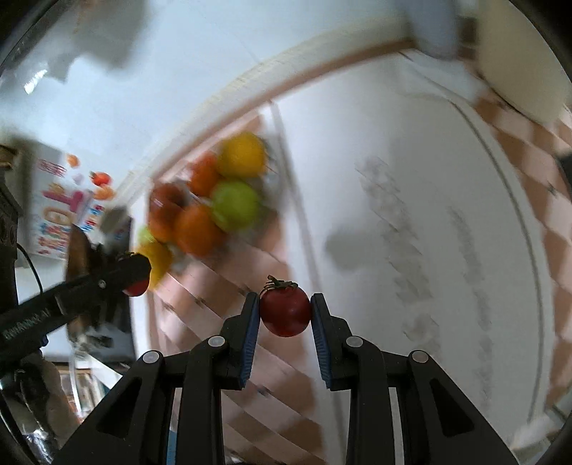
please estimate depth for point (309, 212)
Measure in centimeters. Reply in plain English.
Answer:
In camera coordinates, point (309, 212) has a depth of 23.2 centimeters.
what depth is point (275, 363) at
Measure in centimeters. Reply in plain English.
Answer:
In camera coordinates, point (275, 363) has a depth of 21.1 centimeters.
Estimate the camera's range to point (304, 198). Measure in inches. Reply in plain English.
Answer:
In this image, the depth of point (304, 198) is roughly 9.4 inches.
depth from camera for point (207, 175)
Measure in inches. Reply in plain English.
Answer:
Along the camera's viewing axis, point (207, 175) is 9.7 inches out.
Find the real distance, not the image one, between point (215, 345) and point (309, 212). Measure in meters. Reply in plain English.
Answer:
The estimated distance from point (309, 212) to point (215, 345) is 0.184 meters.
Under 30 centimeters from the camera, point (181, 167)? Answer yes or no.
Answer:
No.
